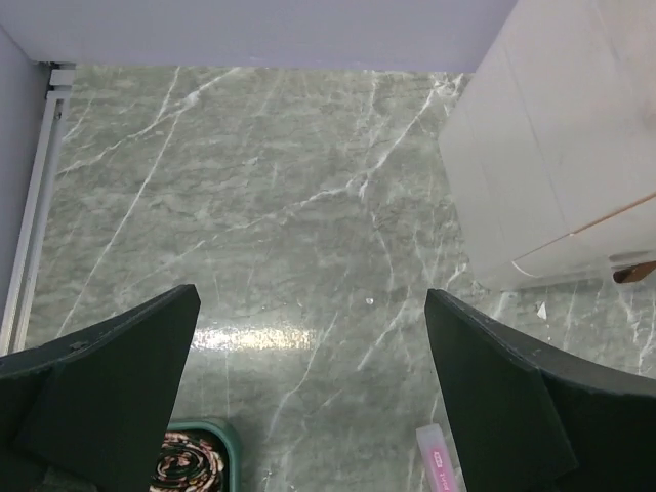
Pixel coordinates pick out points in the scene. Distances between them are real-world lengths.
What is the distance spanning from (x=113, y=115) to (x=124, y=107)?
15 millimetres

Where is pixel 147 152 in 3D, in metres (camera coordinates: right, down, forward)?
(-0.192, -0.103, 0.426)

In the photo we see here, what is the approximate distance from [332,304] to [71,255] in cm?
26.2

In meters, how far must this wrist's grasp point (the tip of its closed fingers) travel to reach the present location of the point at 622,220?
0.189

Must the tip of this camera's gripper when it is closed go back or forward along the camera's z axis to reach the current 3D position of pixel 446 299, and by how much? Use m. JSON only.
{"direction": "back", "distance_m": 0.022}

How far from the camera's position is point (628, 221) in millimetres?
219

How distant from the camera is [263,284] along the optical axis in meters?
0.396

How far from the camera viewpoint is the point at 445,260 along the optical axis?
1.355 feet

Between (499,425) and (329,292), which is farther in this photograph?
(329,292)

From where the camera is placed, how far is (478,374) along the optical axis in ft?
0.323

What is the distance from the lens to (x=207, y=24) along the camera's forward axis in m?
0.414

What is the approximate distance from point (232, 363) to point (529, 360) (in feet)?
1.086

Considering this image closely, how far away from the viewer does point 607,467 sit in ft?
0.190

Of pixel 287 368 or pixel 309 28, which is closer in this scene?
pixel 287 368

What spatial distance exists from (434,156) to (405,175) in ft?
0.138

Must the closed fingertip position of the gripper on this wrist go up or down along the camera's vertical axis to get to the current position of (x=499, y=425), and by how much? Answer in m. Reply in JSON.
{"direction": "down", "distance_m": 0.021}

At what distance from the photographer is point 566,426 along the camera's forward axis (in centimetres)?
6.3

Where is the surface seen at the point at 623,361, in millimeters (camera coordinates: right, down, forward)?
(296, 112, 396)

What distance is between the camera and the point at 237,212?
1.359 feet

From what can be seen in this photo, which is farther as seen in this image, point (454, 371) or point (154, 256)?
point (154, 256)

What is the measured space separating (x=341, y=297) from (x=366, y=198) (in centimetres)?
11.0

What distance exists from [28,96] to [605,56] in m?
0.551

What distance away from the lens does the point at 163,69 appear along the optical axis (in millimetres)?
456

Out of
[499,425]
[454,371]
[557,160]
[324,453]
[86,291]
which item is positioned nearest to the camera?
[499,425]

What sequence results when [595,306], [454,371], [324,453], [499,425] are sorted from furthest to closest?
1. [595,306]
2. [324,453]
3. [454,371]
4. [499,425]

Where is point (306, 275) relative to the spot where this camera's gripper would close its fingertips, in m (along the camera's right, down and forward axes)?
(-0.014, 0.009, 0.251)

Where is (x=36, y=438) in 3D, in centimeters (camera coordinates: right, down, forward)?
(-4.9, 3.2, 6.8)
